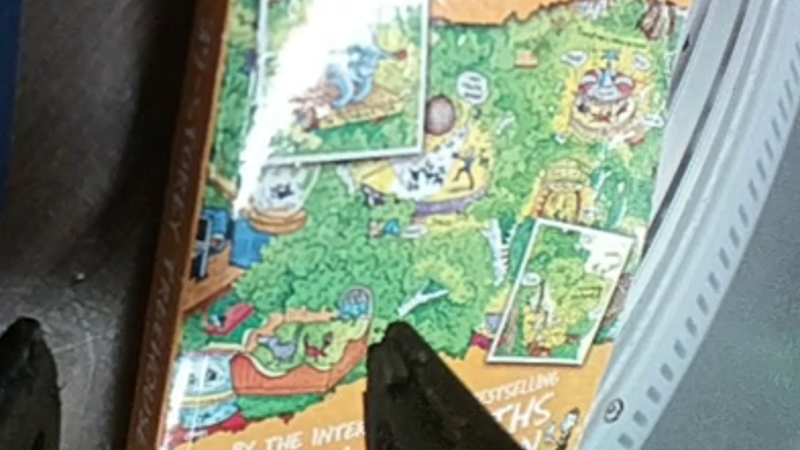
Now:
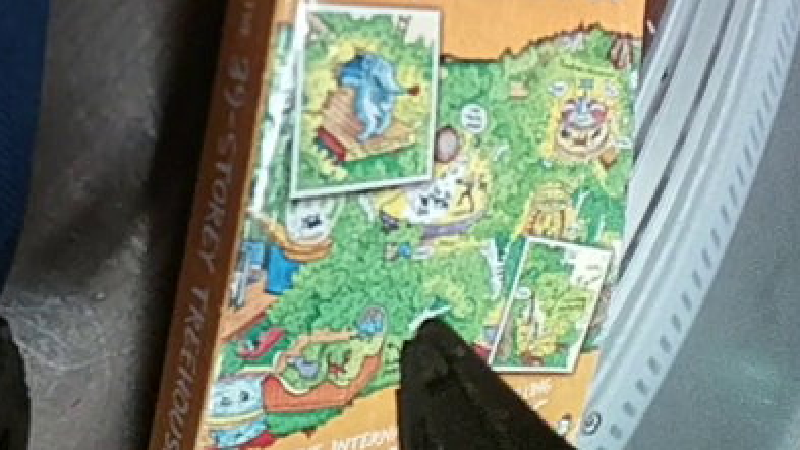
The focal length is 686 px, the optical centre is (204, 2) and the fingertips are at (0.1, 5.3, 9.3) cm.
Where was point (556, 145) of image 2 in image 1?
[572, 120]
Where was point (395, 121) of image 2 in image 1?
[378, 87]
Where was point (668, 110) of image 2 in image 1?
[691, 82]
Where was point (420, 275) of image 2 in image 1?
[411, 256]
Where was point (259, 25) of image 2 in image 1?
out of view
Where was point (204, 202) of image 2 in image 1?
[175, 171]
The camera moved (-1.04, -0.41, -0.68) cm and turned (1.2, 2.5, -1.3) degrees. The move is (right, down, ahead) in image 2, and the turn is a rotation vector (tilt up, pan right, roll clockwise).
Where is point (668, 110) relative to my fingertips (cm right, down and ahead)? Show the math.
Match in image 1: (691, 82)
Lens distortion: too large to triangulate
Depth ≈ 22.5 cm
Right of the camera ≈ 18.2 cm
Down from the camera ≈ 4.2 cm
From the fingertips = (right, down, depth) - fingertips = (18.2, 4.2, 22.5) - (0.1, 5.3, 9.3) = (18.1, -1.1, 13.2) cm
Is that point where the fingertips would close? no
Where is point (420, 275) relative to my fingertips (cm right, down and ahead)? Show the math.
Match in image 1: (411, 256)
Lens distortion: too large to triangulate
Depth ≈ 14.4 cm
Right of the camera ≈ 5.0 cm
Down from the camera ≈ 6.3 cm
From the fingertips = (right, down, depth) - fingertips = (5.0, 6.3, 14.4) - (0.1, 5.3, 9.3) = (4.9, 1.0, 5.1) cm
Is that point where the fingertips would close? no
